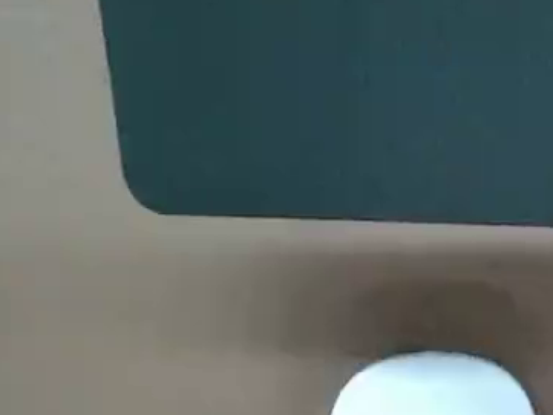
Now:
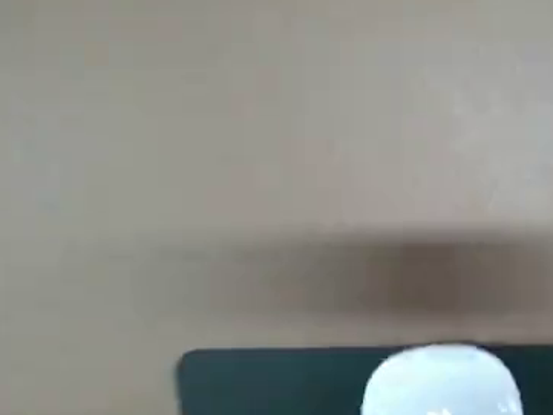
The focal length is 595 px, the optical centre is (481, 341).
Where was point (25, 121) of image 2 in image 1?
out of view
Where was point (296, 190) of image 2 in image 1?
out of view
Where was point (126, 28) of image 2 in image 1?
out of view
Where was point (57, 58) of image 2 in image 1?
out of view
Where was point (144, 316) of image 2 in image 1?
out of view
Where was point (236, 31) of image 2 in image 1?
out of view
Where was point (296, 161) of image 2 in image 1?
out of view
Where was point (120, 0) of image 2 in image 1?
out of view
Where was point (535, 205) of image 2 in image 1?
out of view
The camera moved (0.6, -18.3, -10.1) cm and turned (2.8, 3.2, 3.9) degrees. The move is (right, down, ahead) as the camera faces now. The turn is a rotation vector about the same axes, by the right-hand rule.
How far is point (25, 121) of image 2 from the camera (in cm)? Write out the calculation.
Same point in image 1: out of view, so can't triangulate
Estimated depth ≈ 20.9 cm
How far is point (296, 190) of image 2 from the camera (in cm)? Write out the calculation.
Same point in image 1: out of view, so can't triangulate
Estimated depth ≈ 21.1 cm
